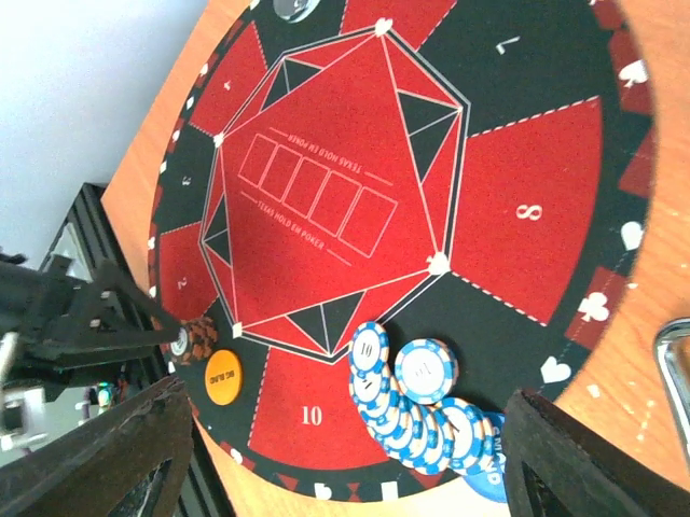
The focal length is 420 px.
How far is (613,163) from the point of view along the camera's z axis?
9.04 inches

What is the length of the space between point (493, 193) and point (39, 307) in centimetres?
30.9

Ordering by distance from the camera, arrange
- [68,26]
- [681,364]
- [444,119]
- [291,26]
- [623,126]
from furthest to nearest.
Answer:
[68,26], [291,26], [444,119], [623,126], [681,364]

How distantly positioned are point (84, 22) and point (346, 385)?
21.34 inches

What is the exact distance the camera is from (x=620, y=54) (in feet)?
0.775

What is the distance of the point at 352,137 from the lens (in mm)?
343

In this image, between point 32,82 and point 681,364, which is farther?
point 32,82

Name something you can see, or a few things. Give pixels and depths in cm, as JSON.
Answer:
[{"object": "blue disc", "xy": [491, 474], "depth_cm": 23.8}]

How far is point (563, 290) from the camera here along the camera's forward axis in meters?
0.235

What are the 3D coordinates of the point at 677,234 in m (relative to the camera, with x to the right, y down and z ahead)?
(0.168, -0.011, 0.210)

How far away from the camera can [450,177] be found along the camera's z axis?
28.7 centimetres

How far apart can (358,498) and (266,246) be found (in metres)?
0.215

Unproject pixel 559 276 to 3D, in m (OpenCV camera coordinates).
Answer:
(0.121, 0.011, 0.237)

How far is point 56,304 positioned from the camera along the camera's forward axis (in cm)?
29.2

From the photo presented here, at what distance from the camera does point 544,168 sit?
251mm

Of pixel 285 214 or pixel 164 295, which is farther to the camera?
pixel 164 295

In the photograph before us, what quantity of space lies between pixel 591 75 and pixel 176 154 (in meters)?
0.428

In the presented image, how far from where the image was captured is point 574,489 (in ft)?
0.223
